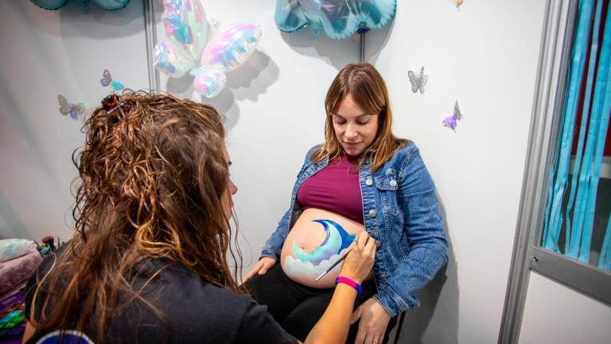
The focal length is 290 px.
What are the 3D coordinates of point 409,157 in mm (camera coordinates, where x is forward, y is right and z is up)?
(1053, 382, 54)

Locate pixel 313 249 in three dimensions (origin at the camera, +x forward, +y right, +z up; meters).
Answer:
(1.01, 0.03, -0.27)

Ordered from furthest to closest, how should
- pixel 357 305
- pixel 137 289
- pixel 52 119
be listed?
pixel 52 119
pixel 357 305
pixel 137 289

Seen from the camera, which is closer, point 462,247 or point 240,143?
point 462,247

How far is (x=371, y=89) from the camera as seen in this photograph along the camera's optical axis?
1.03 metres

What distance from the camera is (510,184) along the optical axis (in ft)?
2.80

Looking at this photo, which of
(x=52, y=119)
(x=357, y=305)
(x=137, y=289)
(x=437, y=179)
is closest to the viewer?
(x=137, y=289)

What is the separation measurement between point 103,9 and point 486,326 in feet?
7.07

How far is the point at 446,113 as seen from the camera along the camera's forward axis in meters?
1.07

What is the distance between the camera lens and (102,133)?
549 mm

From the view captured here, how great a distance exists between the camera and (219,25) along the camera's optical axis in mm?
1455

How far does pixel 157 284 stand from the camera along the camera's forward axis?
459 millimetres

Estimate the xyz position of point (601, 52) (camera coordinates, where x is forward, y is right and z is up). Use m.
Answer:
(0.63, 0.66, 0.27)

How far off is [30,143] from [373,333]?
184 centimetres

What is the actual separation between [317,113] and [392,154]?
68 cm

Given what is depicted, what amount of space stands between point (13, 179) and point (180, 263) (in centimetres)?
163

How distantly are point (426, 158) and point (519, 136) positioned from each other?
43cm

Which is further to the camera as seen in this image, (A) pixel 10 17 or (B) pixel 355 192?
(A) pixel 10 17

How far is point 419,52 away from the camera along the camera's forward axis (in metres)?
1.18

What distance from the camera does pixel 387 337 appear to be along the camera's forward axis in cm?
99

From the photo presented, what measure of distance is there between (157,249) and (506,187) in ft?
3.10

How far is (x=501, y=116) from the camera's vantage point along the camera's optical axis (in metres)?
0.86

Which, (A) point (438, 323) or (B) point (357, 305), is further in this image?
(A) point (438, 323)
